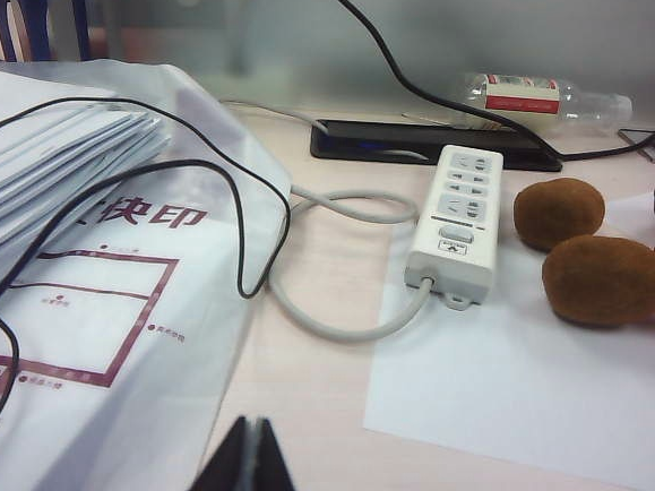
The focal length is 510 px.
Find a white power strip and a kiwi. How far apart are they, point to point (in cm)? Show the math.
White power strip: pixel (455, 239), depth ≈ 35.6 cm
Kiwi: pixel (599, 278), depth ≈ 31.0 cm
Offset across the image ≈ 7.5 cm
Depth offset = 35.6 - 31.0 = 4.6 cm
Straight-line distance = sqrt(offset across the image^2 + depth offset^2) = sqrt(7.5^2 + 4.6^2) = 8.8 cm
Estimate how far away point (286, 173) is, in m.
0.42
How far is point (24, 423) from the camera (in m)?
0.23
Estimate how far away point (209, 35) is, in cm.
62.8
